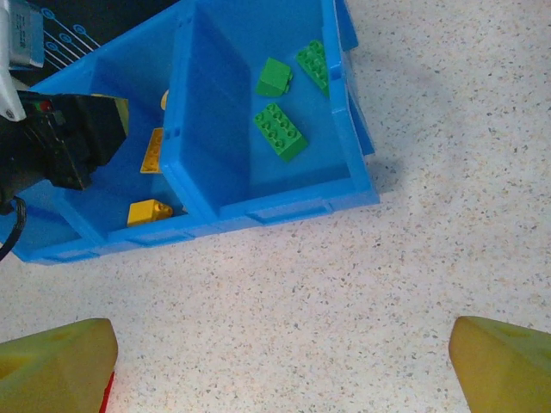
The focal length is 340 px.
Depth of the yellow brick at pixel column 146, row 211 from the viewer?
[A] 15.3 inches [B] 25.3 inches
A
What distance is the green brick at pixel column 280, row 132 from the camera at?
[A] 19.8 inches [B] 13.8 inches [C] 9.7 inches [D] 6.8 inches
B
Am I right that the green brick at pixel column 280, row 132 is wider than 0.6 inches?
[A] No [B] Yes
B
